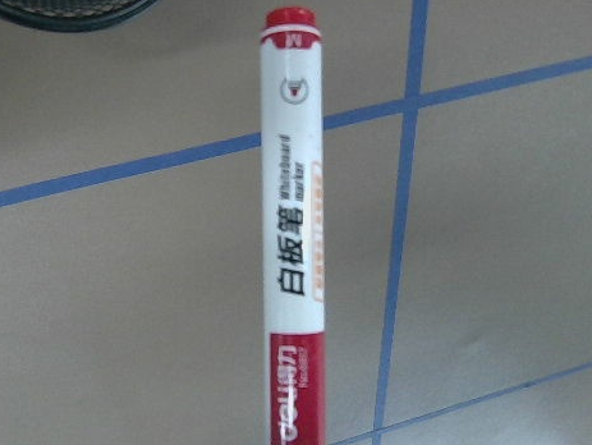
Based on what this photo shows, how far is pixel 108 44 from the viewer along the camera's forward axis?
289mm

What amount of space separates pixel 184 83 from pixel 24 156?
3.84 inches

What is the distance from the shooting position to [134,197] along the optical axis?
35.8 centimetres

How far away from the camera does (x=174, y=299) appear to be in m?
0.430

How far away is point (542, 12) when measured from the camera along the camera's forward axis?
350 mm

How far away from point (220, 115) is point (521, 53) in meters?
0.185

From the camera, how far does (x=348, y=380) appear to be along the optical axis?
576 mm

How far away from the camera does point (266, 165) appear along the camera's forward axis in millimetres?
143

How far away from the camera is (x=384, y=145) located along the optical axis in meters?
0.386

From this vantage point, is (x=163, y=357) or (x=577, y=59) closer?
(x=577, y=59)

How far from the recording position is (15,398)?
0.458 metres

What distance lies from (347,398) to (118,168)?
0.367 meters

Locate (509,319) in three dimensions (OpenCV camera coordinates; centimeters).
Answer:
(20.1, 9.1, 57.8)

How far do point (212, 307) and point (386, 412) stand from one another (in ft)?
0.941

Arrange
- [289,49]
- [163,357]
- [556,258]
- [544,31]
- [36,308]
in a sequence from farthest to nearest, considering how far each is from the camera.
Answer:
[556,258], [163,357], [36,308], [544,31], [289,49]

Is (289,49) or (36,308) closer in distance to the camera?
(289,49)

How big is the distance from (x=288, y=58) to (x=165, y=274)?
0.968 ft

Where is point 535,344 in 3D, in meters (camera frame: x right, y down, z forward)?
(0.243, 0.125, 0.626)

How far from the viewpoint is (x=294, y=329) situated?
5.55 inches

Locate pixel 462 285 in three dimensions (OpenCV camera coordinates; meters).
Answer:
(0.141, 0.054, 0.519)

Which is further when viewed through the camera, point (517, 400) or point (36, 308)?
point (517, 400)

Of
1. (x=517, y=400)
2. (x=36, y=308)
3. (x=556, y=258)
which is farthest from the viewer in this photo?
(x=517, y=400)
